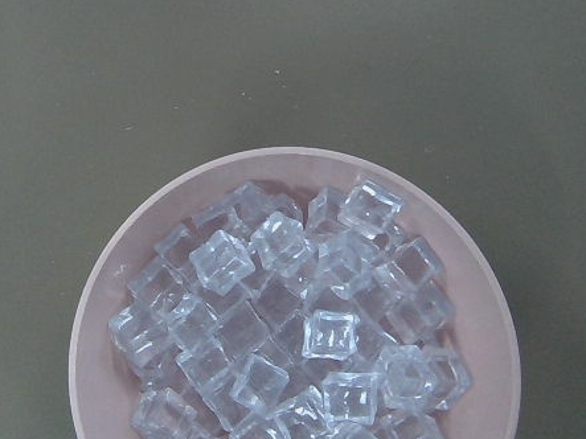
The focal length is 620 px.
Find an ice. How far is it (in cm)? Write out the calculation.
Pixel: (221, 262)
Endpoints: (200, 279), (244, 244)
Size in the image = √((244 - 200)² + (279 - 244)²) = 56 px
True size ≈ 2.8 cm
Depth = focal length × true size / size in the image = 620 × 2.8 / 56 = 31.0 cm
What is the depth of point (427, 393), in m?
0.298
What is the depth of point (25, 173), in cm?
38.5
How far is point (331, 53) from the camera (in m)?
0.379
